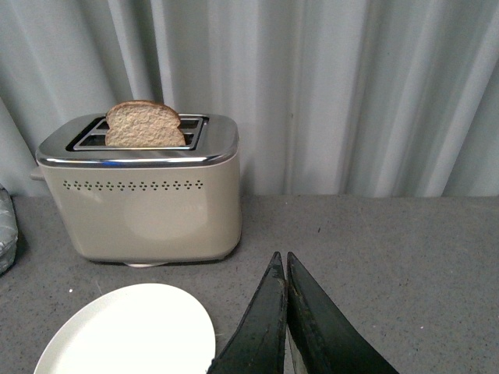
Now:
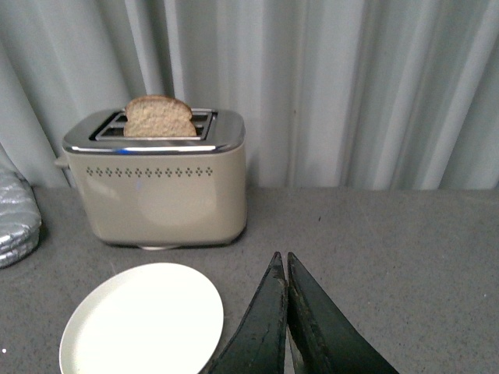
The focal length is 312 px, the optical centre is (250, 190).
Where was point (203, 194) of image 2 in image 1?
[193, 208]
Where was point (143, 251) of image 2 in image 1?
[129, 268]
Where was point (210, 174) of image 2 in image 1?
[200, 187]
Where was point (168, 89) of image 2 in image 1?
[156, 92]
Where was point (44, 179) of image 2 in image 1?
[24, 187]
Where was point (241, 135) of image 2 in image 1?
[234, 144]
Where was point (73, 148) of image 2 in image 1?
[48, 159]
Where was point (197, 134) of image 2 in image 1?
[186, 143]
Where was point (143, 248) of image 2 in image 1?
[129, 265]
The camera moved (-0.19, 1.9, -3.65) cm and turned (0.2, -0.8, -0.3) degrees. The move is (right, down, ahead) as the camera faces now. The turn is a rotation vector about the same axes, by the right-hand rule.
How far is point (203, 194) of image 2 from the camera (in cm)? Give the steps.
Match in image 1: (193, 208)
Lens distortion: small
Without the rotation = (193, 208) rotated by (-0.2, 0.8, 0.3) degrees = (197, 209)
Shift in y = 209 - 194 = 15 px
Pixels from centre = 209 - 190 = 19 px
Depth = (focal length × move down - pixels from centre × move ahead) / shift = (312 × 1.9 - 19 × (-3.65)) / 15 = (592.8 - (-69.35)) / 15 = 662.15 / 15 = 44.1 cm
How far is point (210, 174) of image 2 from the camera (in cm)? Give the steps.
Match in image 1: (200, 187)
Lens distortion: small
Without the rotation = (200, 187) rotated by (-0.2, 0.8, 0.3) degrees = (204, 188)
Shift in y = 188 - 174 = 14 px
Pixels from centre = 188 - 190 = -2 px
Depth = (focal length × move down - pixels from centre × move ahead) / shift = (312 × 1.9 - (-2) × (-3.65)) / 14 = (592.8 - 7.3) / 14 = 585.5 / 14 = 41.8 cm
